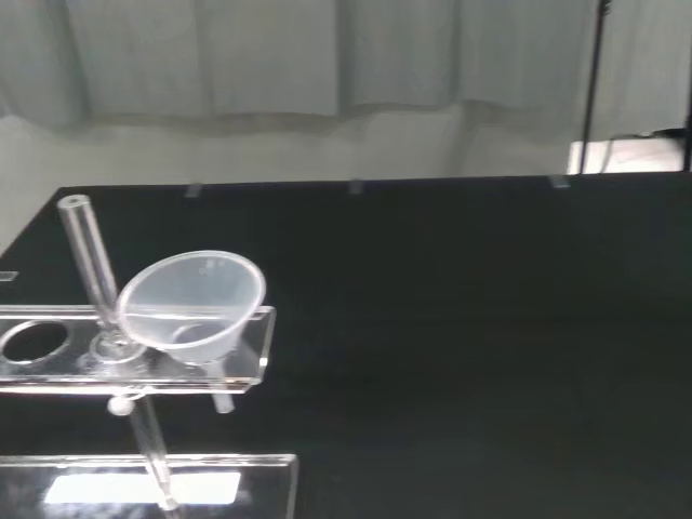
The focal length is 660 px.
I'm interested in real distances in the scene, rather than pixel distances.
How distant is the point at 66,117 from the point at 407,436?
34.30 inches

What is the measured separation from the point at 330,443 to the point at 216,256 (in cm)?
23.1

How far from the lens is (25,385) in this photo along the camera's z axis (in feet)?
1.331

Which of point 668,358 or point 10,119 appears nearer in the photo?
point 668,358

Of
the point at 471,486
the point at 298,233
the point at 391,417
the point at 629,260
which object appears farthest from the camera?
the point at 298,233

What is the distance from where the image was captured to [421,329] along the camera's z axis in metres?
0.706

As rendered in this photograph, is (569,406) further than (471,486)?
Yes

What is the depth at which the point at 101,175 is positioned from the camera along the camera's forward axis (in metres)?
1.208

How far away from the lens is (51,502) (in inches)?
21.35

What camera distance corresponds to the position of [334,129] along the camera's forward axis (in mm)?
1194

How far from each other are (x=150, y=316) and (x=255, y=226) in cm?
47.5

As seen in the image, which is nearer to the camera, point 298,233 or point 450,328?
point 450,328

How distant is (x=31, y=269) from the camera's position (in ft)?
2.718

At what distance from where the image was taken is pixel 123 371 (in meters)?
0.410

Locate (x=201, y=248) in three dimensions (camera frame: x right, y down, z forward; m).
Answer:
(-0.191, -0.016, 0.855)

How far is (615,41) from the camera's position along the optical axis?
4.940ft

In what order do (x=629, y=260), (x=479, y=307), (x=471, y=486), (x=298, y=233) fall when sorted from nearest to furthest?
(x=471, y=486), (x=479, y=307), (x=629, y=260), (x=298, y=233)

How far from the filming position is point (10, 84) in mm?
1112

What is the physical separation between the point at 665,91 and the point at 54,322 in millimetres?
1448

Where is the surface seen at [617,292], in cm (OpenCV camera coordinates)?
(30.2, 3.6, 74.8)

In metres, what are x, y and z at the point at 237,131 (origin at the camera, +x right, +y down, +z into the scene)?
(-0.199, -0.230, 1.177)

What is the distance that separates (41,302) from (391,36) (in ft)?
2.265

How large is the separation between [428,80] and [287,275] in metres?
0.537
